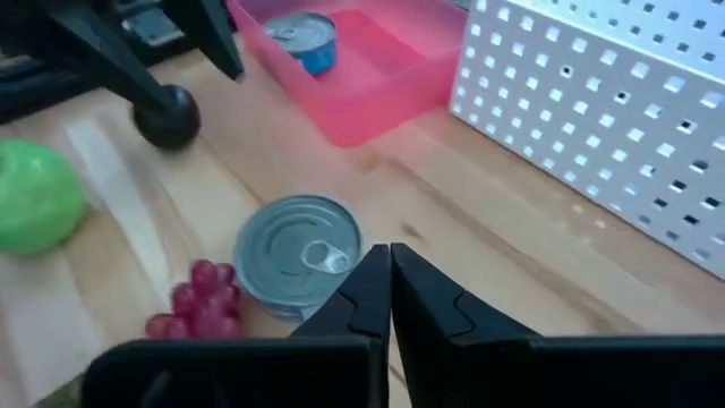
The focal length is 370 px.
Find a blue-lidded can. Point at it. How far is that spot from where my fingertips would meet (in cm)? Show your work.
Where the fingertips would meet: at (396, 263), depth: about 10.9 cm
Blue-lidded can: at (298, 248), depth: about 24.9 cm
Forward = object depth - fingertip depth = 24.9 - 10.9 = 14.0 cm
Right of the fingertips: about -5.2 cm
Down from the fingertips: about 1.4 cm
Straight-line distance = sqrt(forward^2 + right^2 + down^2) = sqrt(14.0^2 + (-5.2)^2 + 1.4^2) = 15.0 cm
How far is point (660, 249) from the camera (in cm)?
27.7
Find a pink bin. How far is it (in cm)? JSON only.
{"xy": [389, 79], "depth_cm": 30.8}
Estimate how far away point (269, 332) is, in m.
0.244
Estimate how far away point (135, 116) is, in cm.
32.0
